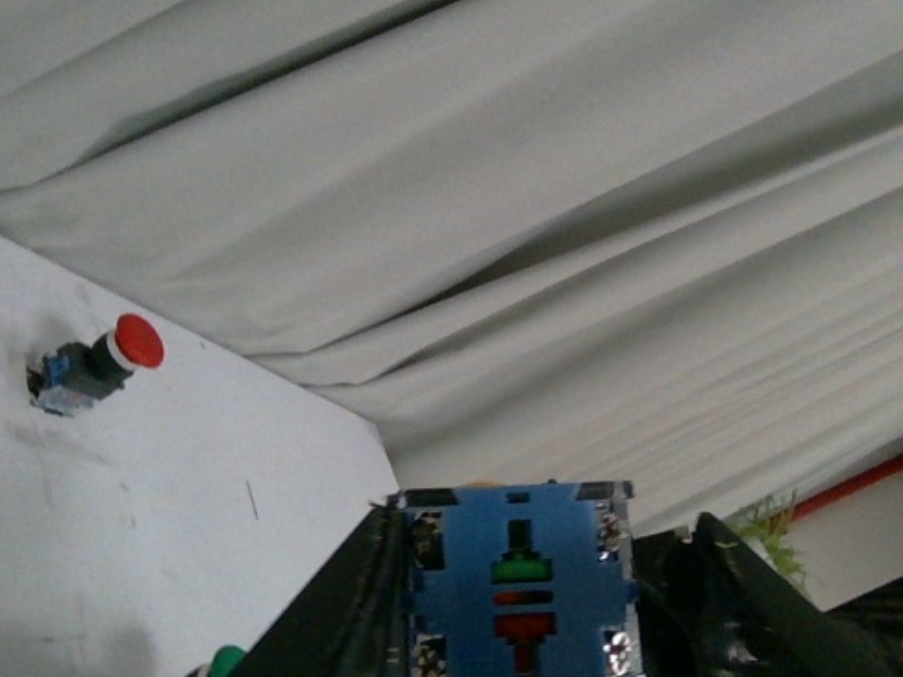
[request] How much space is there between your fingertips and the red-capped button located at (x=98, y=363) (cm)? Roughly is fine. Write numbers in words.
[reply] forty-two centimetres
